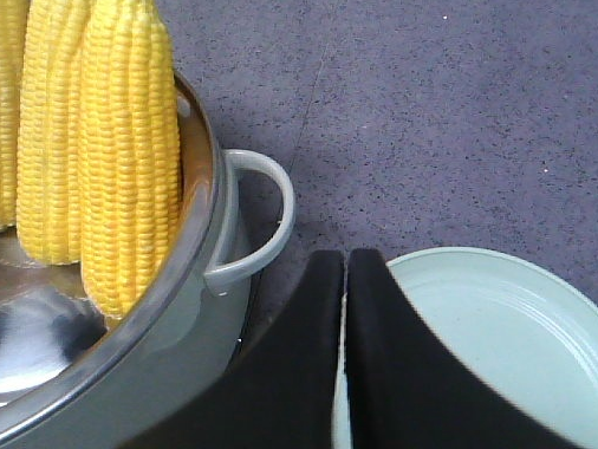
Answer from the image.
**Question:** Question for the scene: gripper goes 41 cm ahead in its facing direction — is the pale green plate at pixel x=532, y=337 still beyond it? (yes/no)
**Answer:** No.

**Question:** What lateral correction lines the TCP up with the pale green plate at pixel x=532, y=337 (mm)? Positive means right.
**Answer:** +117

